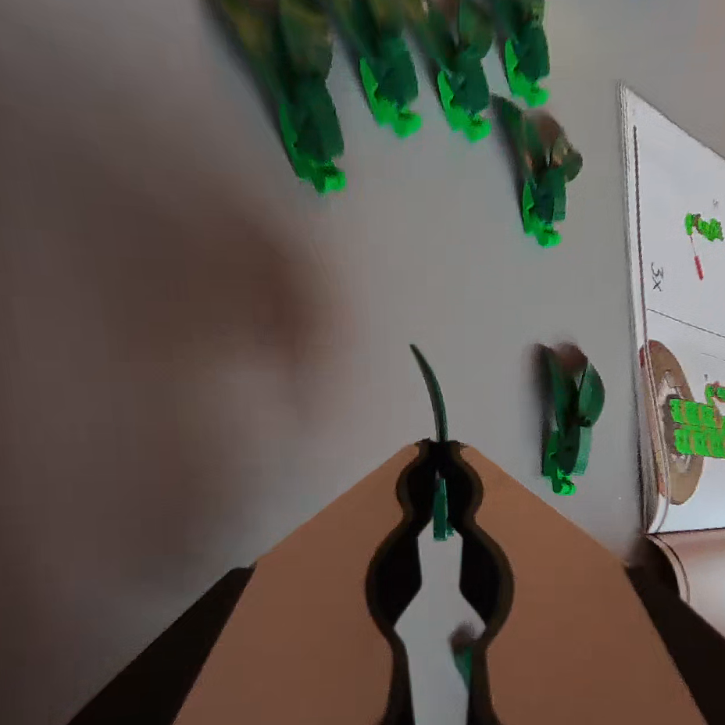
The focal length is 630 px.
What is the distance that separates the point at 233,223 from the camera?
17.3 cm

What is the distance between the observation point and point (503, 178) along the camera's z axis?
0.775 ft

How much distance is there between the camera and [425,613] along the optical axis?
17.3 centimetres

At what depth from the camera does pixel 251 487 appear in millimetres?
156

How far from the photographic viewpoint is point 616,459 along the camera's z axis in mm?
242

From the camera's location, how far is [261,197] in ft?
0.589

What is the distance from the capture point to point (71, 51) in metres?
0.163
